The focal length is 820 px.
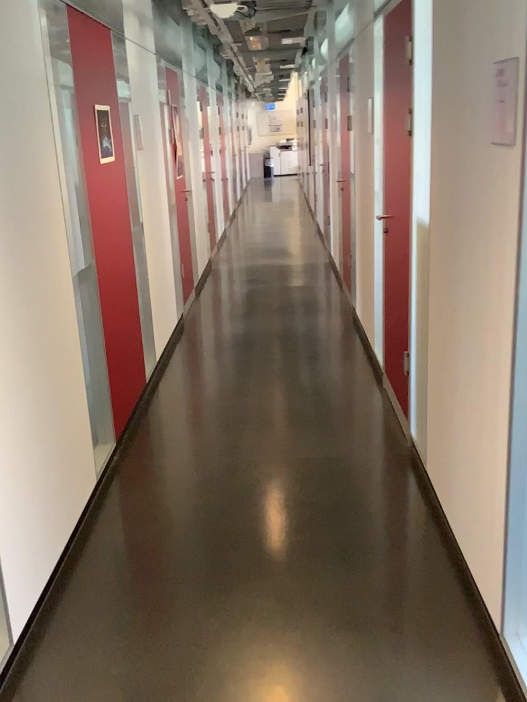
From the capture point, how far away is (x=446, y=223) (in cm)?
301

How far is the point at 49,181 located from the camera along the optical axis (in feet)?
10.6

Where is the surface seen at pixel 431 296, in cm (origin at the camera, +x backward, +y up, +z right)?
(-326, 21, 66)

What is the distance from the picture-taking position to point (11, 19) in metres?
2.78

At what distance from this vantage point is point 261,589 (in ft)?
9.52

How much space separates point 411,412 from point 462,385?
1260 millimetres

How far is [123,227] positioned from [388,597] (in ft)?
8.88

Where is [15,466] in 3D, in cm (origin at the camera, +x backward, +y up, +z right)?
(-258, -37, -80)

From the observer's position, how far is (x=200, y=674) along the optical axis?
96.1 inches

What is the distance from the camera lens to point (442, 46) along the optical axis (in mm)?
3019

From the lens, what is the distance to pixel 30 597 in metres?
2.70

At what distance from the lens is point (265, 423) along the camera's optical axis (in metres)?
4.54

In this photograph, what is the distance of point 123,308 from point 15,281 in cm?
194

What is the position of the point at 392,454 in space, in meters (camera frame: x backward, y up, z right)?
(-4.04, -0.51, 0.63)

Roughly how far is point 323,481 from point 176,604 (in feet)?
3.80

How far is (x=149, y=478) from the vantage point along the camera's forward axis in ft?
12.8

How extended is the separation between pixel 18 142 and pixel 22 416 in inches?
37.0
